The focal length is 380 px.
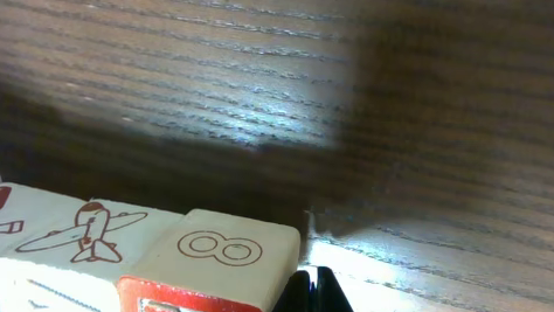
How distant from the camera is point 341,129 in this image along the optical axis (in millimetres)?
97

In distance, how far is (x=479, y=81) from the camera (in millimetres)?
86

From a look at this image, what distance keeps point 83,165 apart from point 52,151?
0.01 m

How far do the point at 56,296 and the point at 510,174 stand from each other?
4.36 inches

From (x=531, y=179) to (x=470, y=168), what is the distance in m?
0.01

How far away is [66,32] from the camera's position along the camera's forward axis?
10.8 centimetres

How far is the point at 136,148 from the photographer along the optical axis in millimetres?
114

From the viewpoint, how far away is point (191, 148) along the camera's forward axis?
0.360ft

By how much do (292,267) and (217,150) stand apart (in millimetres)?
39

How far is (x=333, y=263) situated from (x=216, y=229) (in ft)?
0.12

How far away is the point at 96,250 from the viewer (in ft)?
0.30

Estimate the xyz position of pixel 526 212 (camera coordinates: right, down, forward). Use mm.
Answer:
(63, 14, 91)

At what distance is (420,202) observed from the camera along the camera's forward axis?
0.320 feet

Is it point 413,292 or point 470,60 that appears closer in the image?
point 470,60

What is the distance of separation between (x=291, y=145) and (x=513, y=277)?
0.227 feet

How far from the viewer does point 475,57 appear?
85 millimetres

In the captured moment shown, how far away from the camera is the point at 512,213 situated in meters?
0.09

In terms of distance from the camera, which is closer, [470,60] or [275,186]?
[470,60]

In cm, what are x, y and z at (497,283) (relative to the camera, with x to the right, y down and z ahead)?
(6.0, 3.5, 9.8)

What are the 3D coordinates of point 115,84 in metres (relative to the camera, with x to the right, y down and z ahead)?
(-0.045, -0.020, 0.109)
